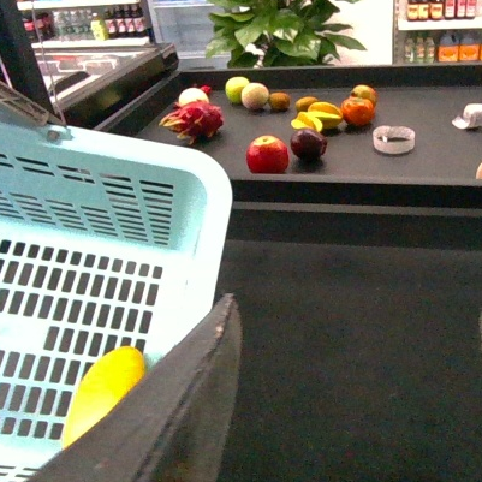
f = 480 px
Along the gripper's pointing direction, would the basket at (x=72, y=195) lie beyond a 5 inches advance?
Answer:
yep
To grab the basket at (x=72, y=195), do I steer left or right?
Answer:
left
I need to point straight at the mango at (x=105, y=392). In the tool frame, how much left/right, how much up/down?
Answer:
17.8 centimetres left and 26.3 centimetres down
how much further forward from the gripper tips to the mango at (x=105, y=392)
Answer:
~18.2 centimetres
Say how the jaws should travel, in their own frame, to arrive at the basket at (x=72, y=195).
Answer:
21.3 centimetres left, 13.1 centimetres down and 27.8 centimetres forward
